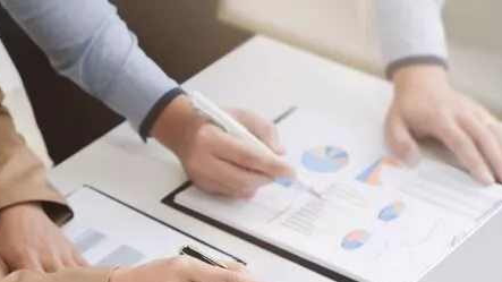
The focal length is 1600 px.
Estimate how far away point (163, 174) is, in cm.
147.5
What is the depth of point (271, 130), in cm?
146.3
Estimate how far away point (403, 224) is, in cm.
137.3
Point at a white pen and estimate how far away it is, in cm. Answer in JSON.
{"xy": [240, 133], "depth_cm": 143.8}
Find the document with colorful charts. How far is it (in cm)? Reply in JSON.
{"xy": [356, 204], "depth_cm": 140.4}
